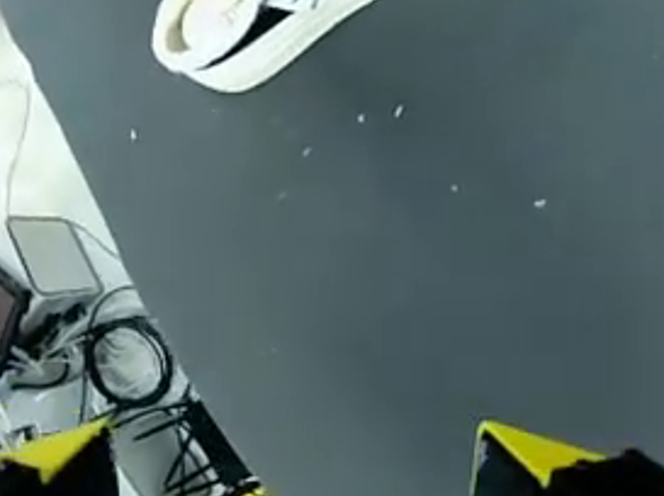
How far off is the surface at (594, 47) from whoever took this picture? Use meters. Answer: That's 0.256 meters.
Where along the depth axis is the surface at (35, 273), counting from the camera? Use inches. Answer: I'd say 38.5 inches.
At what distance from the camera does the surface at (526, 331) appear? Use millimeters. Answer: 271 millimeters, roughly.
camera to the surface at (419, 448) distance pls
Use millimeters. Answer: It's roughly 289 millimeters from the lens.
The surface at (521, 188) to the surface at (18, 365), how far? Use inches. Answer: Estimated: 44.5 inches.
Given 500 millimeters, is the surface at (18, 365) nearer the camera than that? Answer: No
